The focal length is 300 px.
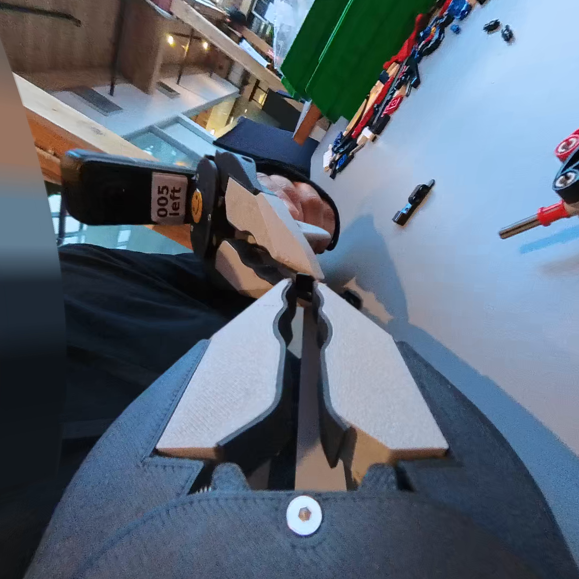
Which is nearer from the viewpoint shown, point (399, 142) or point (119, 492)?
point (119, 492)

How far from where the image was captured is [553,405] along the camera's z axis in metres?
0.089

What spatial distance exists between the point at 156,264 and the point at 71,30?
16.969ft

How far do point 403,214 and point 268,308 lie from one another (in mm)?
161

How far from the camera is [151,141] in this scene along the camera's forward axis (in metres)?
4.480

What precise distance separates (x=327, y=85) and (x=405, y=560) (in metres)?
0.635

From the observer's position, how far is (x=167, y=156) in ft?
14.166

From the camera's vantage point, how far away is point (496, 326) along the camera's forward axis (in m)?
0.120

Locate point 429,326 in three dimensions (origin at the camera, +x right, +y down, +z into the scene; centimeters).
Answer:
(7.5, 2.1, 15.3)

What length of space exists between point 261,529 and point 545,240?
0.146 m

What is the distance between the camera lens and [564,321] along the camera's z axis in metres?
0.098

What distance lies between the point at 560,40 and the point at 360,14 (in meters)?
0.398

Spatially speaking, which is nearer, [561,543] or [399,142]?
[561,543]

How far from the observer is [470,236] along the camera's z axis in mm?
160

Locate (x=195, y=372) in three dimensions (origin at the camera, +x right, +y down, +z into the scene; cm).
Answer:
(-2.6, 2.4, 8.3)

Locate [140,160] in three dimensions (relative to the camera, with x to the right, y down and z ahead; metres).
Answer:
(-0.107, -0.091, 0.226)

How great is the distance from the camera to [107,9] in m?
4.263

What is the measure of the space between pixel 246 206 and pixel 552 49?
0.653 feet

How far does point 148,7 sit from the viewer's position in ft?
14.937

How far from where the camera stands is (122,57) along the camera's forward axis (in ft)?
16.133
